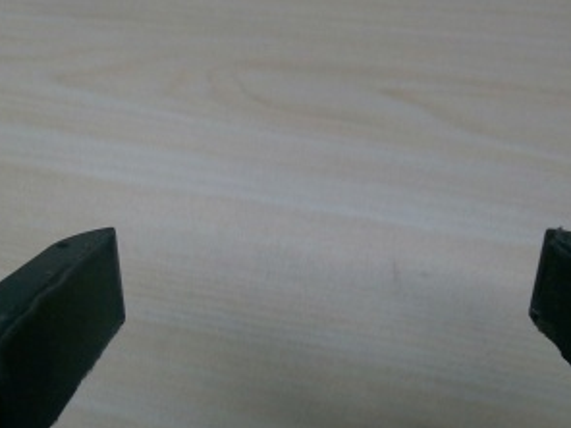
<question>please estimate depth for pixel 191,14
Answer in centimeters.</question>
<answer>about 22.9 cm</answer>
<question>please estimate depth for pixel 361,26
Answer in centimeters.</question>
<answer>about 21.7 cm</answer>
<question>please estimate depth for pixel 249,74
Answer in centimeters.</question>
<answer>about 20.1 cm</answer>
